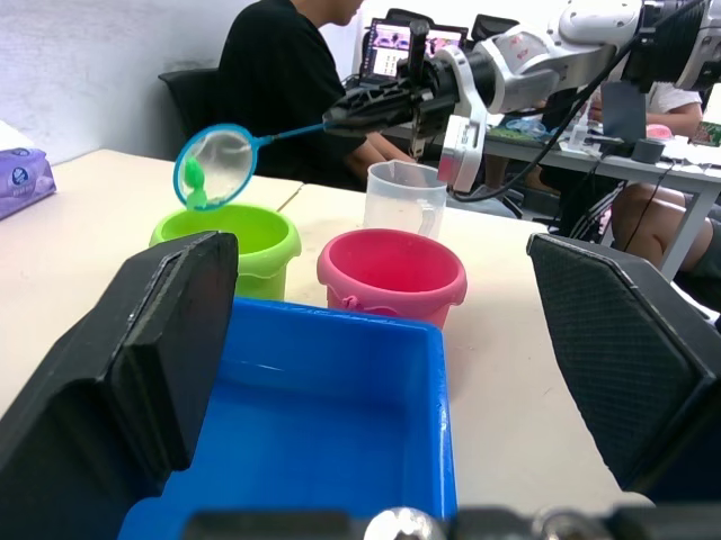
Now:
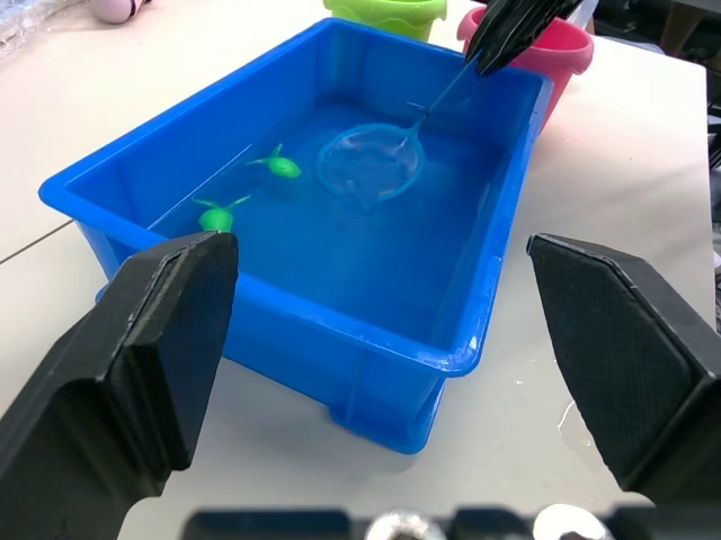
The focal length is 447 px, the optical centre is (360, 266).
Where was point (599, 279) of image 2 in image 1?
on the gripper
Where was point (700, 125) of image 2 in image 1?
hidden
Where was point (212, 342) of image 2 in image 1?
on the gripper
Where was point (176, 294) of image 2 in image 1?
on the gripper
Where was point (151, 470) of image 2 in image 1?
on the gripper
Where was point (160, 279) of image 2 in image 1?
on the gripper
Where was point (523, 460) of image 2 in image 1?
out of view
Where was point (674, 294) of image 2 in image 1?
on the gripper
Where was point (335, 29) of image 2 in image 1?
hidden
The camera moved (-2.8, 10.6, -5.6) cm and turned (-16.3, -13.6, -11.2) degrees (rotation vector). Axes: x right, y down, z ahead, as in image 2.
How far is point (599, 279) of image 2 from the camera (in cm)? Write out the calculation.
In image 1: it moves with the camera, so can't triangulate
Depth: about 7.2 cm
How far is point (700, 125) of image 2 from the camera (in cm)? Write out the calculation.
In image 1: hidden, so can't triangulate
Depth: about 50.8 cm
